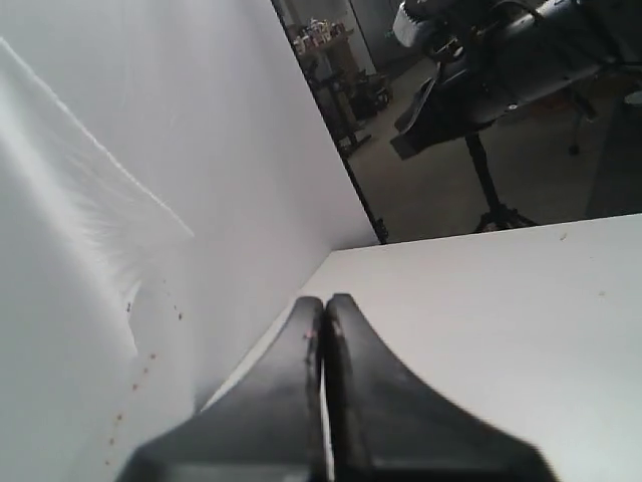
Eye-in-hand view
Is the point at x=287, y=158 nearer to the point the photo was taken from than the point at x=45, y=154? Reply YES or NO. NO
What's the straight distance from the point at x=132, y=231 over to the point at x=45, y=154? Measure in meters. 0.134m or so.
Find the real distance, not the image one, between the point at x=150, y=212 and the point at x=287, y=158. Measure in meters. It comes to 0.302m.
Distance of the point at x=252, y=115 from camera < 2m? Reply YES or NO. YES
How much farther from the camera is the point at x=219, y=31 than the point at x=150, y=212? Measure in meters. Close to 0.117m.
